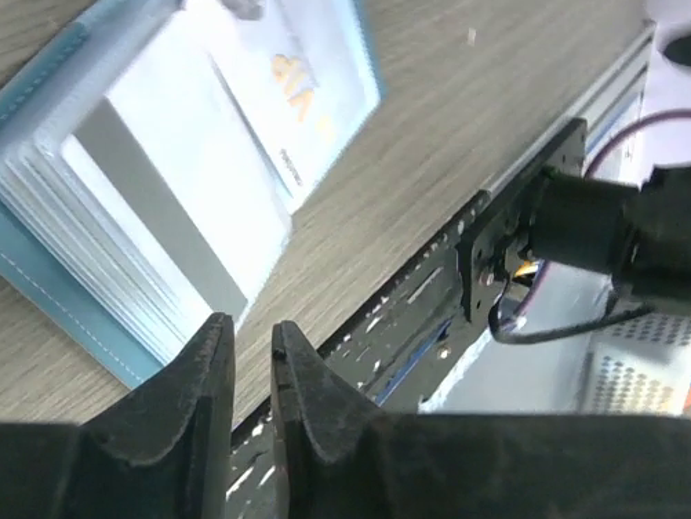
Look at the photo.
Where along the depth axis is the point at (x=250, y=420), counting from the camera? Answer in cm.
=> The camera is 24.6 cm from the point at (x=250, y=420).
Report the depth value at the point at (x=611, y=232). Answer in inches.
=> Somewhere near 15.6 in.
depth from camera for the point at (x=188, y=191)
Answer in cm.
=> Estimated at 15.9 cm.
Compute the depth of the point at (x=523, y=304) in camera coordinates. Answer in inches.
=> Looks like 20.0 in.
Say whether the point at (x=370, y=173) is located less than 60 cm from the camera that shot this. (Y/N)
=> Y.
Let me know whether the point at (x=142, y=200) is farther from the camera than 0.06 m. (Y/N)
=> Y.
